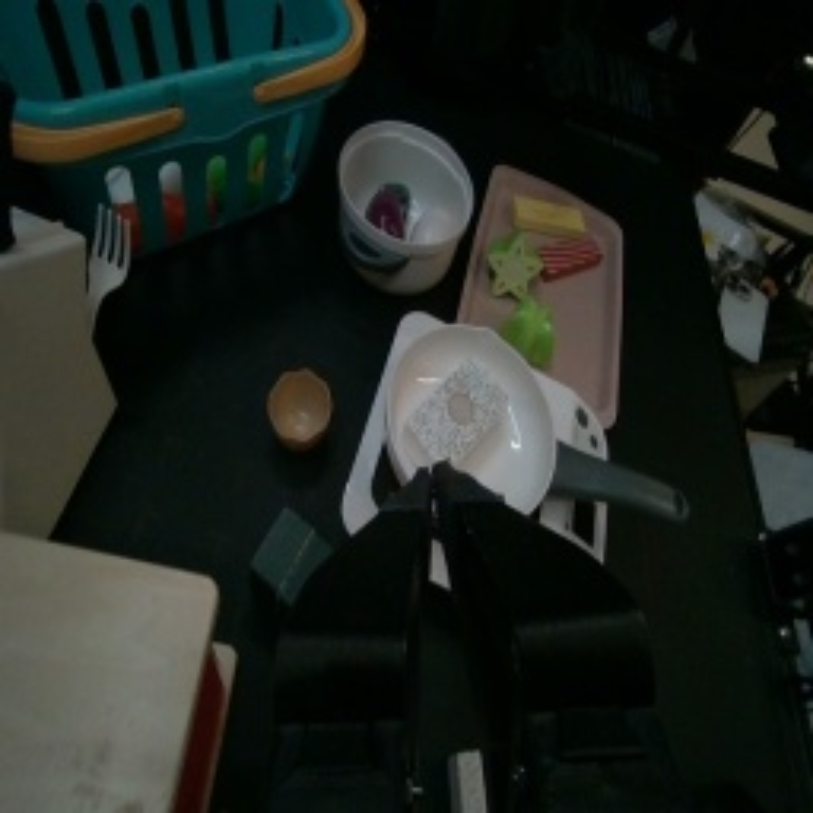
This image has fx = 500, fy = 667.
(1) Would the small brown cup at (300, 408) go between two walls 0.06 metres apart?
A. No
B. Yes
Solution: B.
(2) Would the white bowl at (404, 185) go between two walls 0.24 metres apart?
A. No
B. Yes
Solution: B.
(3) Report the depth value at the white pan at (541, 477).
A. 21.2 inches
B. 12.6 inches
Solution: B.
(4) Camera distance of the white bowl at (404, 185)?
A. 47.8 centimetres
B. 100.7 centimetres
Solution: A.
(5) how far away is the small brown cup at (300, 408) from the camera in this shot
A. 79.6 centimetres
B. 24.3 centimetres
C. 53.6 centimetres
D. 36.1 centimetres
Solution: D.
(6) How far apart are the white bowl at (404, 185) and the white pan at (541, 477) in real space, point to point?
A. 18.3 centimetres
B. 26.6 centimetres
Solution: B.
